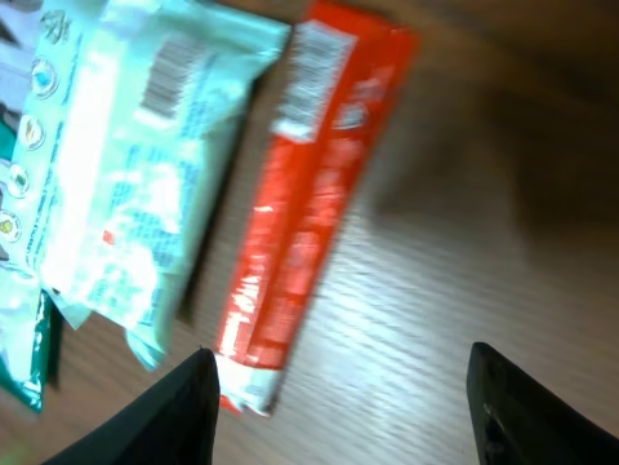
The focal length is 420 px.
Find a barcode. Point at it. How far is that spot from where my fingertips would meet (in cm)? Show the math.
Where the fingertips would meet: at (334, 384), depth ≈ 9.5 cm
Barcode: at (323, 44), depth ≈ 12.2 cm
Ahead = object depth - fingertip depth = 12.2 - 9.5 = 2.7 cm
Right of the fingertips ≈ -0.3 cm
Down from the fingertips ≈ -8.9 cm
Distance = √(ahead² + right² + down²) = √(2.7² + (-0.3)² + (-8.9)²) = 9.3 cm
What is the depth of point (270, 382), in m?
0.157
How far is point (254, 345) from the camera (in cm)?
14.9
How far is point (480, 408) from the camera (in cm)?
7.8
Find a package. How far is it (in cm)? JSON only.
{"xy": [352, 49], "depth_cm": 12.0}
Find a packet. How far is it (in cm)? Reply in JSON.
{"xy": [148, 65], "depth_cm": 12.8}
